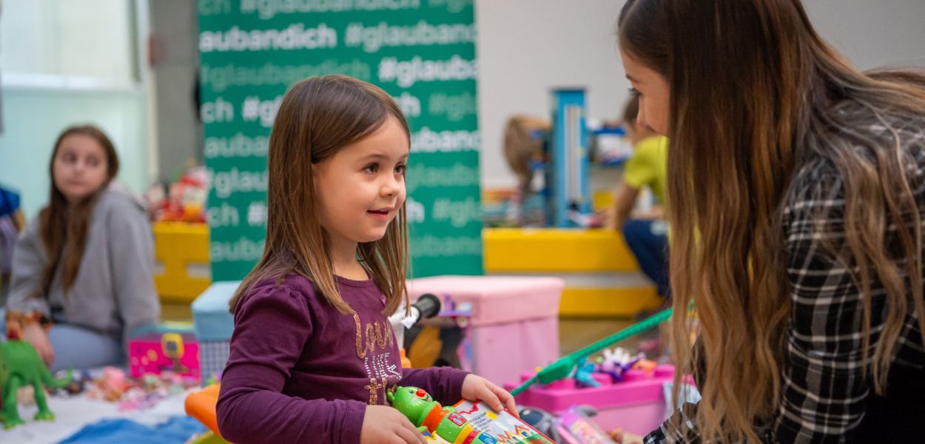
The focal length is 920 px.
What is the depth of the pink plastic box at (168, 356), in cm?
306.2
